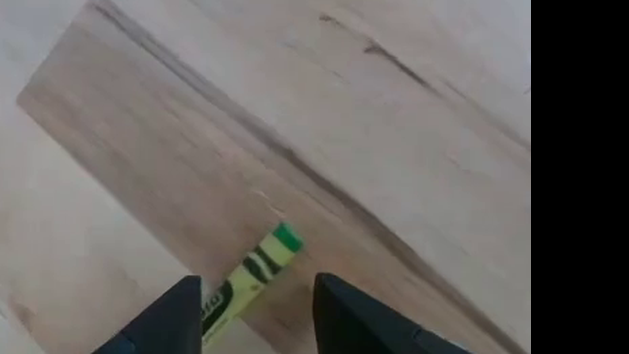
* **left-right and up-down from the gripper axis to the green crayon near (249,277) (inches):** 0.1 to the left / 0.1 up
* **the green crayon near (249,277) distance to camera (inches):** 4.4
